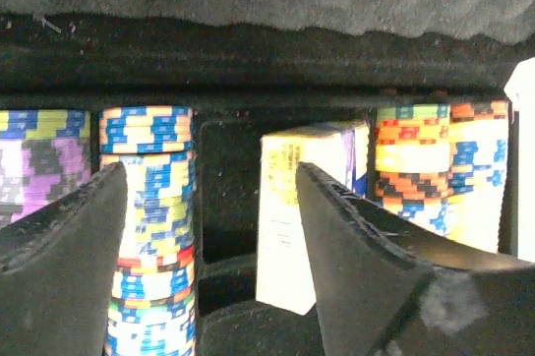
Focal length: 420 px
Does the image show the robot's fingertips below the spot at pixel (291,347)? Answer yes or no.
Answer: No.
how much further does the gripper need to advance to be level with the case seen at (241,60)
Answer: Approximately 2.2 inches.
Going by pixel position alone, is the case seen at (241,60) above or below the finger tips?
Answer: Above.
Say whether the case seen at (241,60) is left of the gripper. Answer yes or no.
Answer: No
